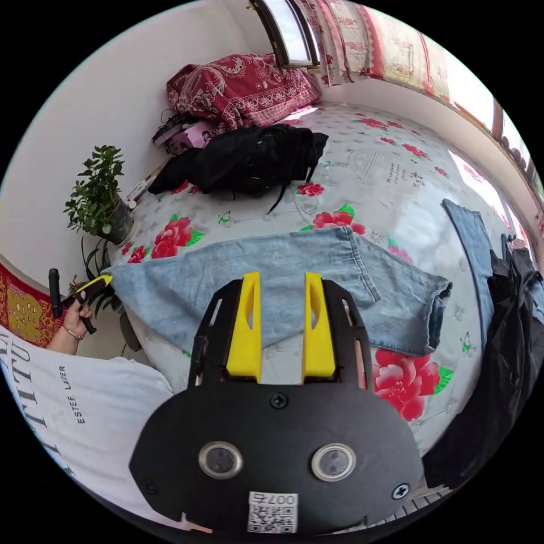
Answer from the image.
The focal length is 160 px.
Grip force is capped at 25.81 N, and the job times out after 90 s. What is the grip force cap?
25.81 N
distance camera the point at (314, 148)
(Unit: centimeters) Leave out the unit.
42.3
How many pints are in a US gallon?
There are 8 US pints in a US gallon.
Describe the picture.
A fisheye view shows a black gripper over a floral-patterned surface with clothes spread on it, while a person at the left holds another tool near a potted plant.
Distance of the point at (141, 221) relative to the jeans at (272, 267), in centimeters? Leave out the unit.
92.9
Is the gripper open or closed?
The gripper is open.
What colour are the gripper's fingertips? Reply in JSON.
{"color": "yellow"}
